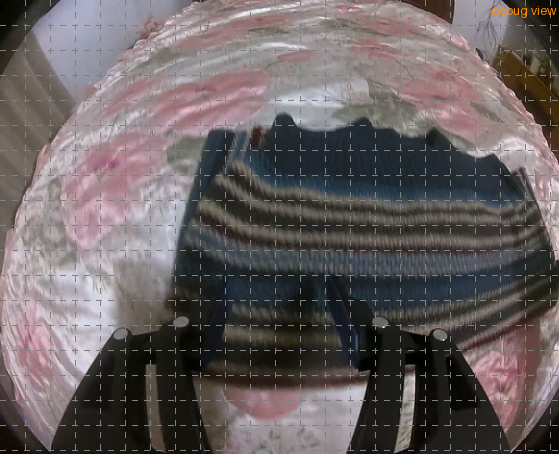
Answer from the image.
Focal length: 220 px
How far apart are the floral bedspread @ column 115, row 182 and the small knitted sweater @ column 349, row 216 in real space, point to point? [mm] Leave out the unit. 281
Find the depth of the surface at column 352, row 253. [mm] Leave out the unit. 162
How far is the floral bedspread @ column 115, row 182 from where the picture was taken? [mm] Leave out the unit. 214
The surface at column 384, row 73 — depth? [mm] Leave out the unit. 317
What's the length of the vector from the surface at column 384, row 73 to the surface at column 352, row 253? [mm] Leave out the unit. 406
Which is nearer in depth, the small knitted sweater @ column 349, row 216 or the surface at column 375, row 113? small knitted sweater @ column 349, row 216
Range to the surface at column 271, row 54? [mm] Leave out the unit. 336
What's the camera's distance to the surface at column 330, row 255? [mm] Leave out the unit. 163
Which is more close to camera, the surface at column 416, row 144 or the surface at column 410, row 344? surface at column 410, row 344
